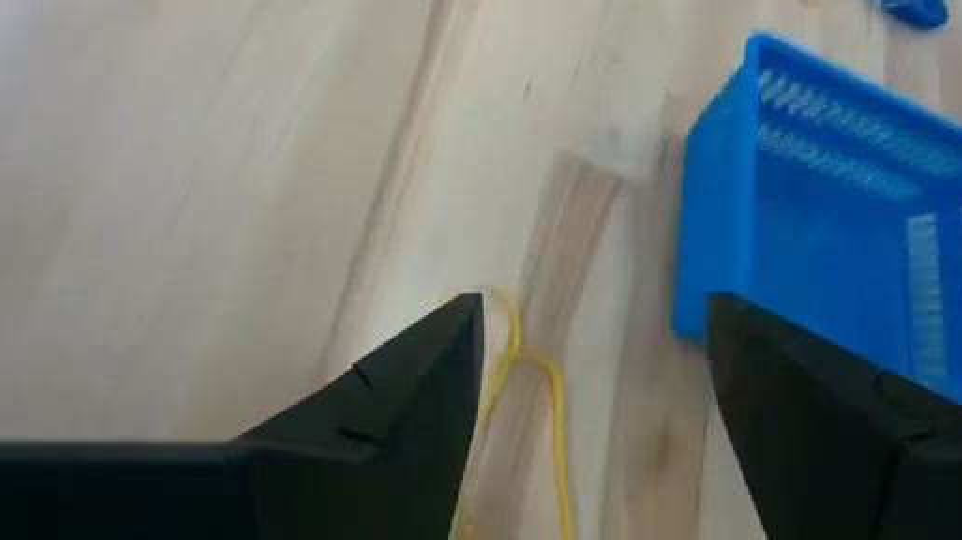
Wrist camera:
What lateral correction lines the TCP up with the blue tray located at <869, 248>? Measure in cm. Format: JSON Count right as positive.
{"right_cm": 13.9}

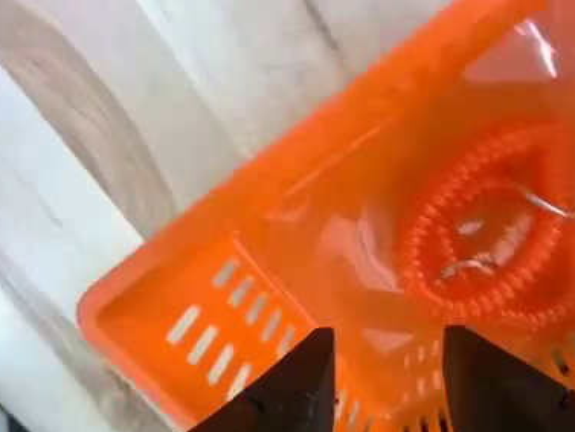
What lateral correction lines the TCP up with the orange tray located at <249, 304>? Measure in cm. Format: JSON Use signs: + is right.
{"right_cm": -4.1}

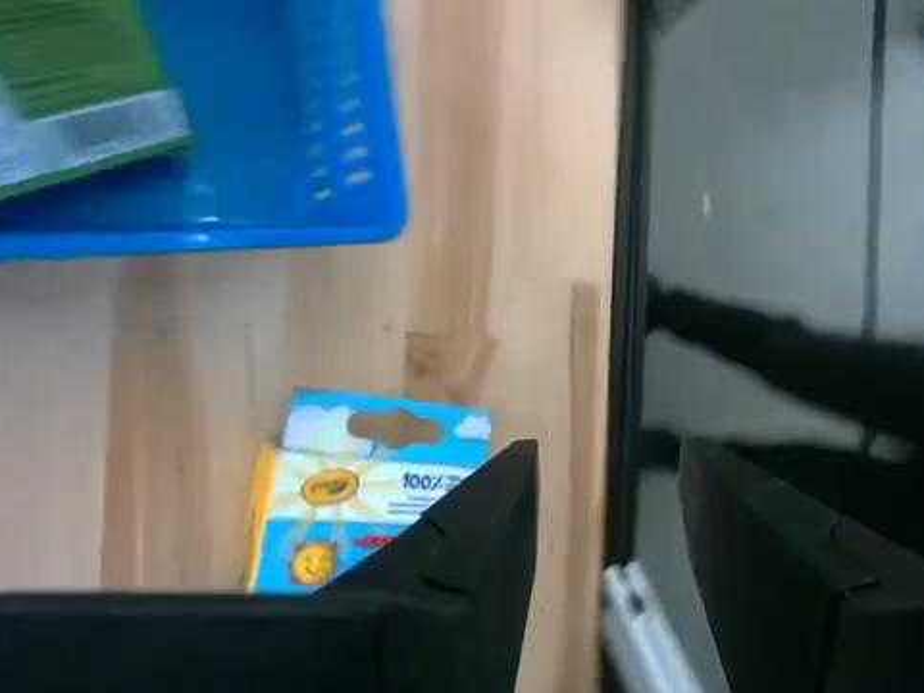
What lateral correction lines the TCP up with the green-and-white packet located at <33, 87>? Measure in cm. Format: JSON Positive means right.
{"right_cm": -13.3}

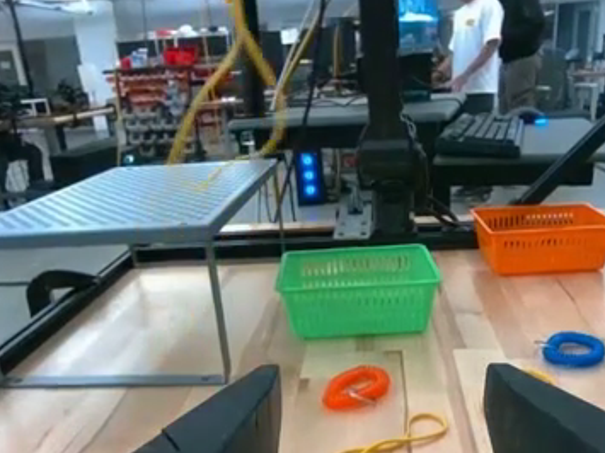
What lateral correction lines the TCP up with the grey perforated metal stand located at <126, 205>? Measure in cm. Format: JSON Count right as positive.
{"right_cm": -19.5}

